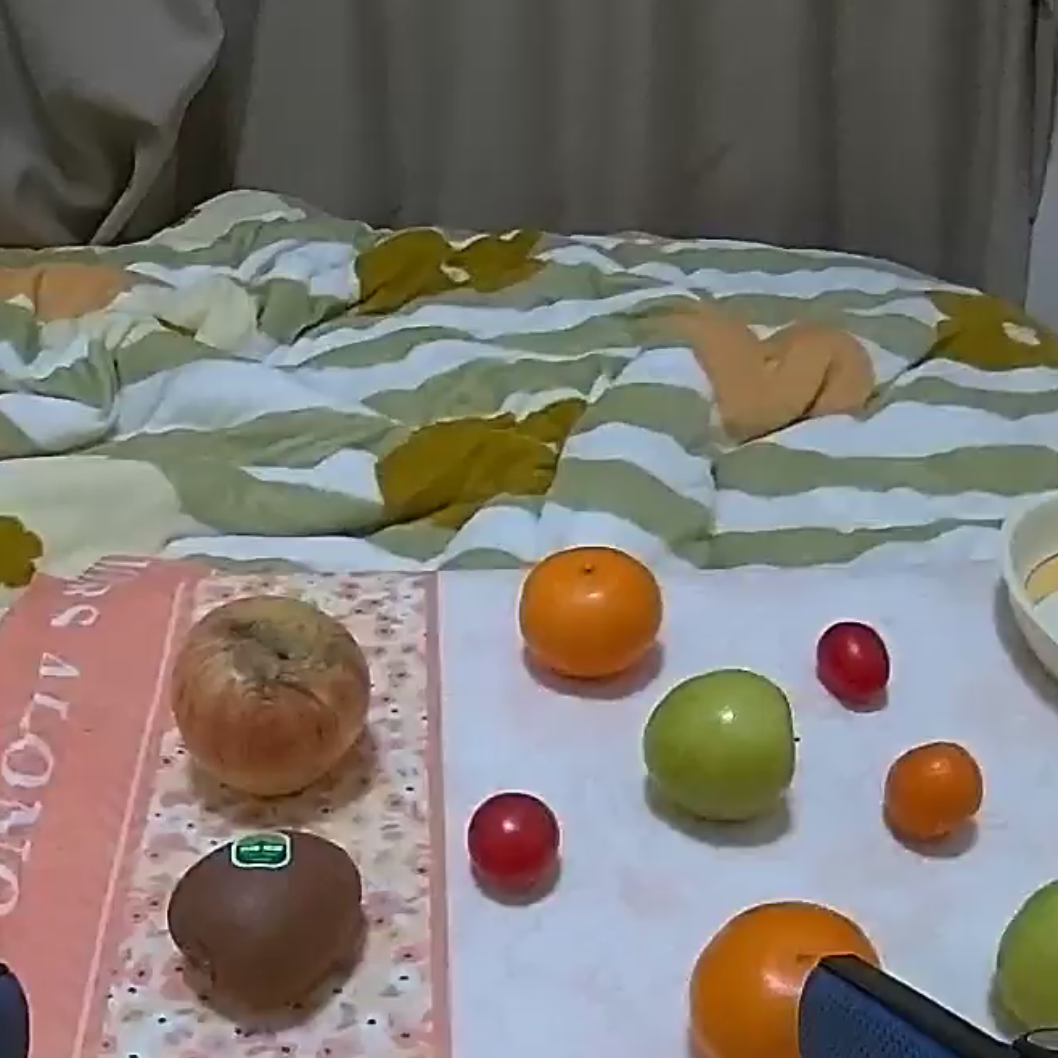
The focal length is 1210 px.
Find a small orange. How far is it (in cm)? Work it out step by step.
Position in the image: (590, 613)
Edges: (518, 613), (661, 613)
Span in pixels = 661 - 518 = 143 px
Real span ~ 5.8 cm
Depth = focal length * real span / span in pixels = 1210 * 5.8 / 143 = 49.1 cm
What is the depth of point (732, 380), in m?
1.042
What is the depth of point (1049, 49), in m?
1.231
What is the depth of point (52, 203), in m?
1.410
